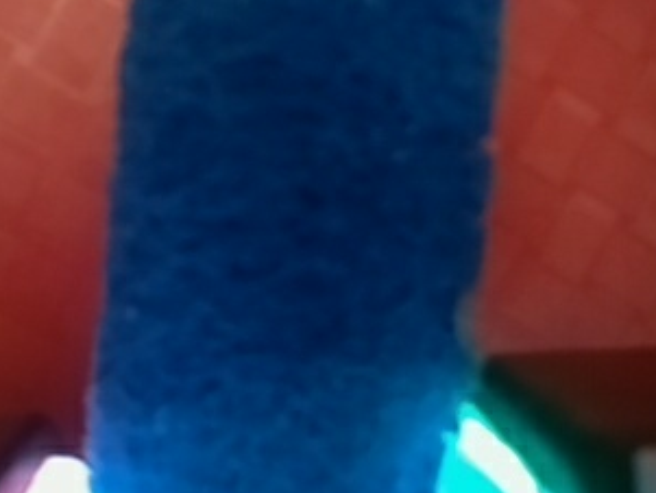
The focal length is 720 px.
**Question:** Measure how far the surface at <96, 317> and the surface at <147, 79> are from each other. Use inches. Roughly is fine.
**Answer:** ~1 inch

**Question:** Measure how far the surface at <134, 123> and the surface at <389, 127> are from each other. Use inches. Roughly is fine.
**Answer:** ~1 inch

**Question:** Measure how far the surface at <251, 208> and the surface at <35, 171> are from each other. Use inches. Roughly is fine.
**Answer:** ~1 inch

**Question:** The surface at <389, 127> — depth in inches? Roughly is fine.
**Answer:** ~3 inches

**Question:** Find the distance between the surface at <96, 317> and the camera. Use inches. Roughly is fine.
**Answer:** ~3 inches

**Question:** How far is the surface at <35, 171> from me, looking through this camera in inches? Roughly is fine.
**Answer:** ~3 inches

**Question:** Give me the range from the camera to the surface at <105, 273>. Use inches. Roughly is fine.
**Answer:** ~3 inches

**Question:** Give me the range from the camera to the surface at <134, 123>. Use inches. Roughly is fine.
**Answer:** ~3 inches

